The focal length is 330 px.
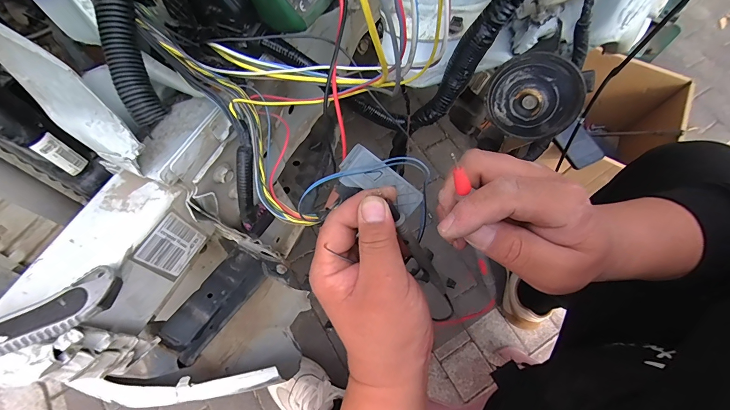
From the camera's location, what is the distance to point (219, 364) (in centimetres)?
57.2

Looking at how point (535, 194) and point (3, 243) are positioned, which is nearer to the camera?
point (535, 194)

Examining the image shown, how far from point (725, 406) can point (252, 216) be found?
1.167 feet

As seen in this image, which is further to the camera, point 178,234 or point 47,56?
point 178,234

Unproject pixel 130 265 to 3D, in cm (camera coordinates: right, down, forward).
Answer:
(-20.2, 5.2, 28.8)

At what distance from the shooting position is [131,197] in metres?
0.299

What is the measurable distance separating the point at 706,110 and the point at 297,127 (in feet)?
4.746

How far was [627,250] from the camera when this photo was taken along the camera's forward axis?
259mm

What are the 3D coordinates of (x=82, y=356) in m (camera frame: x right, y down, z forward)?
(-0.228, 0.122, 0.269)

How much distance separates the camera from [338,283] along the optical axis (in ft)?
0.777

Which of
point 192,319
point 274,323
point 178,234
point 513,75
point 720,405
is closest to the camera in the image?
point 720,405

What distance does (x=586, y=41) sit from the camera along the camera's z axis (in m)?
0.286

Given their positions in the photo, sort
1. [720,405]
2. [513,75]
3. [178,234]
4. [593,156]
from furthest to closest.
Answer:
[593,156] → [178,234] → [513,75] → [720,405]

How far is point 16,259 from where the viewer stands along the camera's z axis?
0.624 m

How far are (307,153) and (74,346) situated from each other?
0.475 metres

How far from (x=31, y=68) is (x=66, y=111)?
0.035 metres

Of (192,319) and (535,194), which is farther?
(192,319)

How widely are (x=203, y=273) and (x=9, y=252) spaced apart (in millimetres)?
368

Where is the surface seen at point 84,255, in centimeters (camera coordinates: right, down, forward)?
(-23.5, 4.3, 28.1)

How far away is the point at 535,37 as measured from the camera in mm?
299

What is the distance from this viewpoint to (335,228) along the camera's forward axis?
0.247 meters

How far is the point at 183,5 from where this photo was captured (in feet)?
0.915

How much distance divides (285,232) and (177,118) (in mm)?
262
